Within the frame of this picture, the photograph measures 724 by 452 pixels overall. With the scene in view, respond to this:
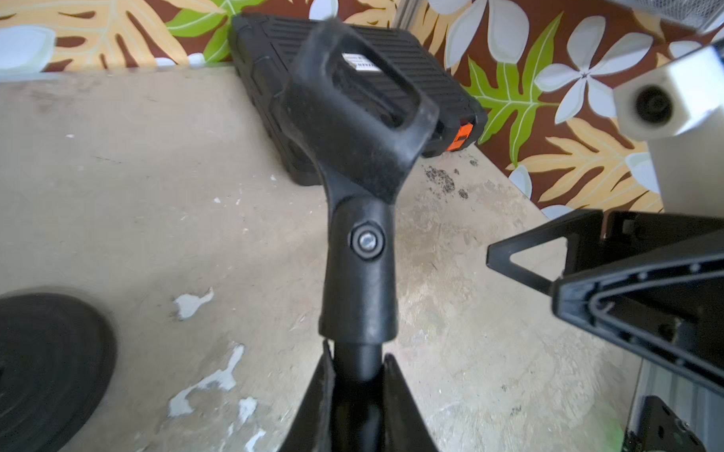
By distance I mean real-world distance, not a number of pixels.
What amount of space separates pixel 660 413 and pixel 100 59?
0.852m

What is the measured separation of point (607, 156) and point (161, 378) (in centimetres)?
66.7

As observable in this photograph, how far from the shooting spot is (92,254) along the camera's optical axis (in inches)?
9.31

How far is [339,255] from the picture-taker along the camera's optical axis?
0.261 ft

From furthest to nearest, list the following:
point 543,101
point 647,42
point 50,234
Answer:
point 543,101, point 647,42, point 50,234

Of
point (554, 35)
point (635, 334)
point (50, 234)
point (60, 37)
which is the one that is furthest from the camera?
point (554, 35)

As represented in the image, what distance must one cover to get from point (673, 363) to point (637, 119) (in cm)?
11.5

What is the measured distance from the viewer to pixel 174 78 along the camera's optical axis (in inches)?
14.95

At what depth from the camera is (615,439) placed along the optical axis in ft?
1.019

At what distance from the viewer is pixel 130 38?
0.367m

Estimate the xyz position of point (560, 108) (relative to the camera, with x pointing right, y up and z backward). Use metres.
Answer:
(0.360, 0.200, -0.481)

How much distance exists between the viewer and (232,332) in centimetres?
24.1

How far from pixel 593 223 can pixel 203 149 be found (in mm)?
396

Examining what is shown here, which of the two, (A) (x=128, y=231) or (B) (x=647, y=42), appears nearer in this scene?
(A) (x=128, y=231)

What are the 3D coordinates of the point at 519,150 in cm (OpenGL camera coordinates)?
(33.2, 14.9, -56.1)

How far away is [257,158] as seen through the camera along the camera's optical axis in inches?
13.90

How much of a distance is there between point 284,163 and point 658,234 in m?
0.342

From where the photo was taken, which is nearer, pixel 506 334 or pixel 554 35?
pixel 506 334

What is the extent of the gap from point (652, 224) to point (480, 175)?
1.202ft

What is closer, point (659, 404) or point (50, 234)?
point (50, 234)

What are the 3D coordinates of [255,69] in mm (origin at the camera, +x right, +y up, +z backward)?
(-139, 193, -346)

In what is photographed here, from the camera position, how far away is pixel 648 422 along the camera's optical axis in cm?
32.6

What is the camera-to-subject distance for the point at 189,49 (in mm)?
420
